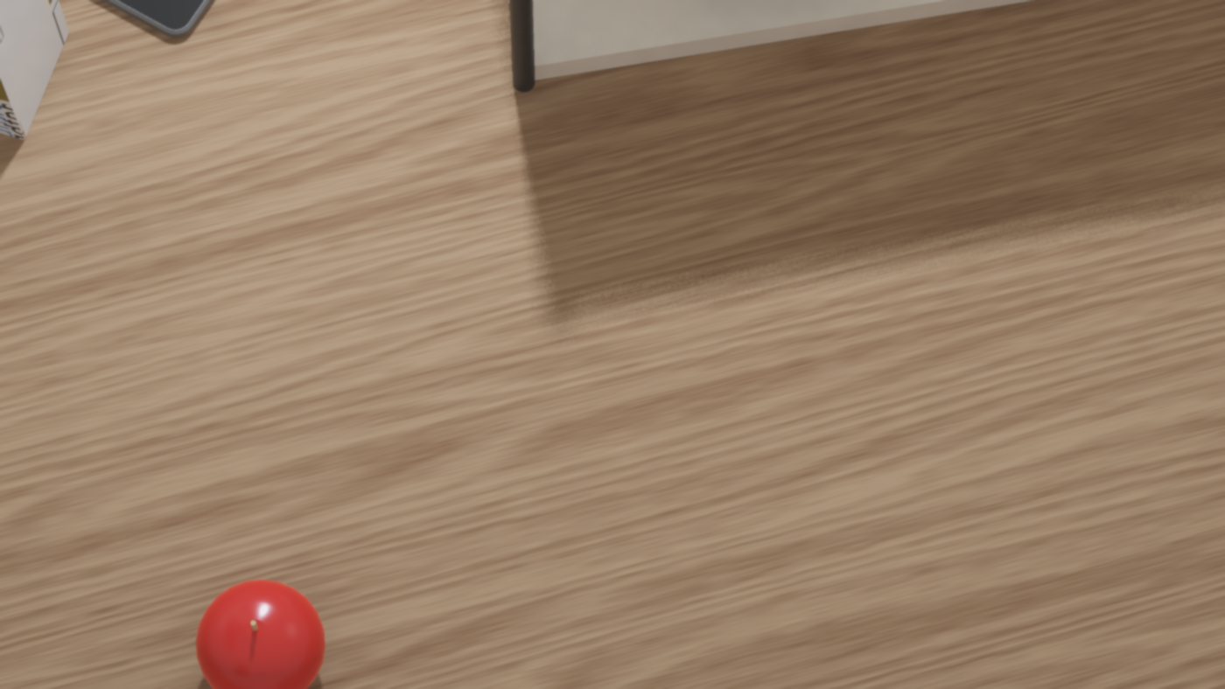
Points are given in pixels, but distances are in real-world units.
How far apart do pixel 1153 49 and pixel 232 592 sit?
0.580 m

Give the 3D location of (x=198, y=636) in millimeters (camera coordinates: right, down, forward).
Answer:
(-204, 144, 1608)

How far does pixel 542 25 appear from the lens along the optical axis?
1751 mm

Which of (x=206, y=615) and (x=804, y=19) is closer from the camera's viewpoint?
(x=206, y=615)

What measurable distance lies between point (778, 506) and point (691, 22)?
27.0 cm

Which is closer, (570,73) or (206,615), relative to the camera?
(206,615)

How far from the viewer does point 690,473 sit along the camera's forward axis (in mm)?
1683

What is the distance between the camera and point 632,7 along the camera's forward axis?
175.5cm

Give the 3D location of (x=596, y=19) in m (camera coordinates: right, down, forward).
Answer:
(-0.009, -0.174, 1.752)

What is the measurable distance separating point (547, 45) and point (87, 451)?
326 mm

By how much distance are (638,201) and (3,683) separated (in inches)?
16.32

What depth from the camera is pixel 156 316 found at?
1.710 metres

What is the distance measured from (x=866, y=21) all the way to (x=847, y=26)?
1.1cm

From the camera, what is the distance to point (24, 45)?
5.552 ft

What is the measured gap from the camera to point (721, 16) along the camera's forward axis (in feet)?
5.754

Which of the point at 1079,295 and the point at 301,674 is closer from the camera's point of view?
the point at 301,674

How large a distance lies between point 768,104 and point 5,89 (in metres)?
0.403

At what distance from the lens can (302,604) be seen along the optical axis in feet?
5.276

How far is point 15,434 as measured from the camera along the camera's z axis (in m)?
1.687

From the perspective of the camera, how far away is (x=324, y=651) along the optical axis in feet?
5.312

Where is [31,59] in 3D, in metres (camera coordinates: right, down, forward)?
(-0.305, -0.149, 1.712)
